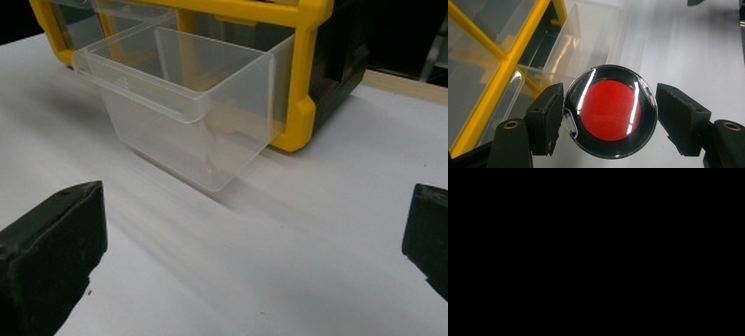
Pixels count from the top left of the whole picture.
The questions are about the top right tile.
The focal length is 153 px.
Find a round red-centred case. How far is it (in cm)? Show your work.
Location: (610, 111)
Opposite edges: (588, 69), (631, 154)
Span in pixels = √((631 - 588)² + (154 - 69)²) = 95 px
True span ≈ 5.5 cm
Distance = focal length × true span / span in pixels = 153 × 5.5 / 95 = 8.9 cm
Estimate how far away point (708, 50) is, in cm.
29.4
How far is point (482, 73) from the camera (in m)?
0.13
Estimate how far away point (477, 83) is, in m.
0.13
